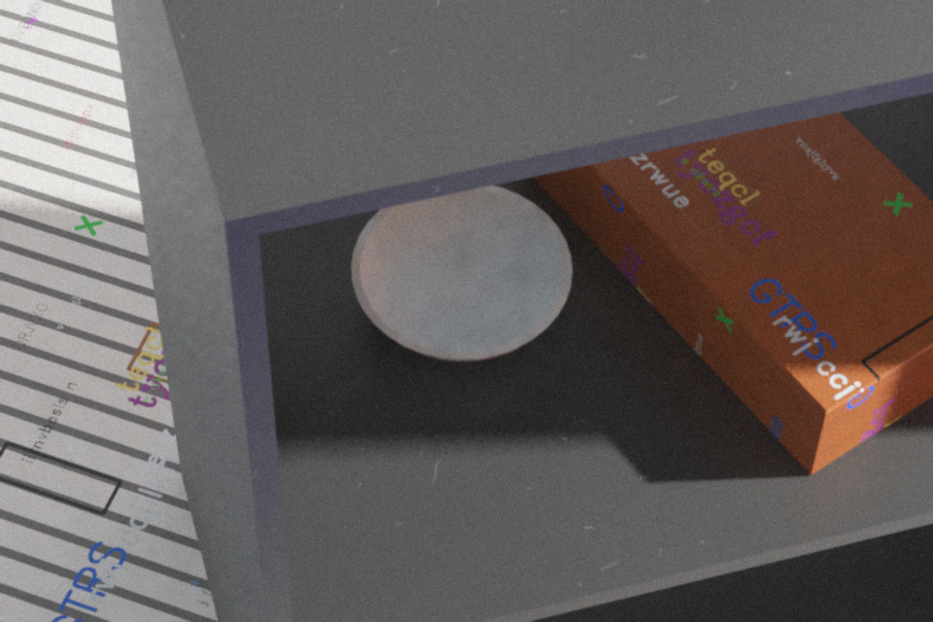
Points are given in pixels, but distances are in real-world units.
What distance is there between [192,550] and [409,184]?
0.519 meters

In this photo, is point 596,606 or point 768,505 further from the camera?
point 596,606

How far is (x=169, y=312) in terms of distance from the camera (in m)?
0.921

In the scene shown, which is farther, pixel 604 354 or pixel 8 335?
pixel 8 335

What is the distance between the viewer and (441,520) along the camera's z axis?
2.697 ft

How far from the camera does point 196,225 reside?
0.688m

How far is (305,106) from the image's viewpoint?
61.8cm

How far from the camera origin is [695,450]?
2.755 feet

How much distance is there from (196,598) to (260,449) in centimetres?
41.3

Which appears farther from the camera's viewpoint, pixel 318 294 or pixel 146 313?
pixel 146 313

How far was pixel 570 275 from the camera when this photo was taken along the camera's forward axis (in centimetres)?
85.6

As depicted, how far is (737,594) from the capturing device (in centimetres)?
107.6

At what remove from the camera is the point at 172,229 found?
79.8cm

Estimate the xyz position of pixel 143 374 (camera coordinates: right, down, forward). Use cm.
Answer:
(-15.1, 3.0, 114.8)

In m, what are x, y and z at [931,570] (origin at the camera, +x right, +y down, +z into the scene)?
(0.205, 0.114, 1.085)

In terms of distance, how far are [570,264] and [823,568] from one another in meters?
0.287

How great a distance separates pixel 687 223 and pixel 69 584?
0.376 m

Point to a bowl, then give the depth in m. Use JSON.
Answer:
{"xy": [463, 273], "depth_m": 0.877}
